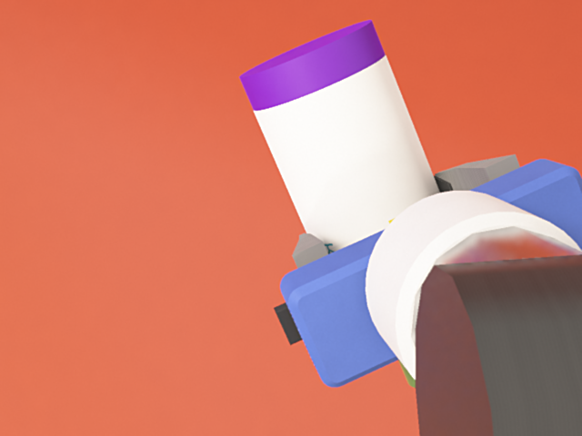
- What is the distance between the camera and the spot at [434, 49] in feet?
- 6.4 feet
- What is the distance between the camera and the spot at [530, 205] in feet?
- 1.0 feet
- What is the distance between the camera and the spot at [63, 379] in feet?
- 5.0 feet
